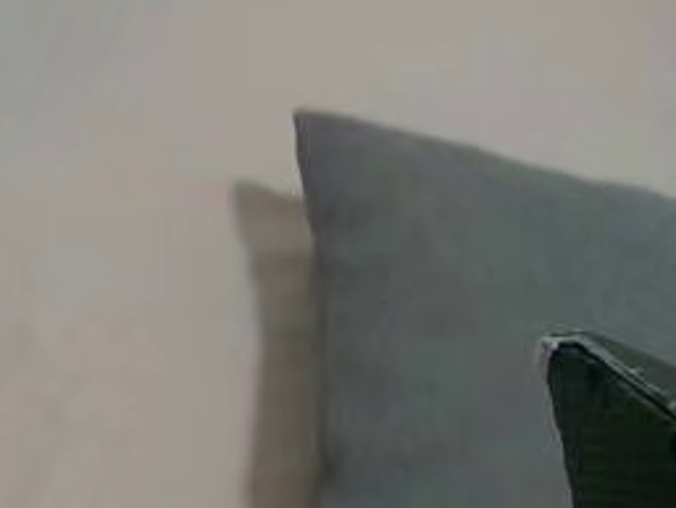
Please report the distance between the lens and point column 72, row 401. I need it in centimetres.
51.4 centimetres.
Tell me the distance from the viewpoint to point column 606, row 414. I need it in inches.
4.2 inches.
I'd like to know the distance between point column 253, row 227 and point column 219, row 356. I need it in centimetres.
10.0 centimetres.
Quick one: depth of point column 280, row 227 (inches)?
24.4 inches.
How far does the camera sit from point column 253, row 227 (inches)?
24.4 inches.
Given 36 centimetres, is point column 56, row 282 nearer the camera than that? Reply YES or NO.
NO.
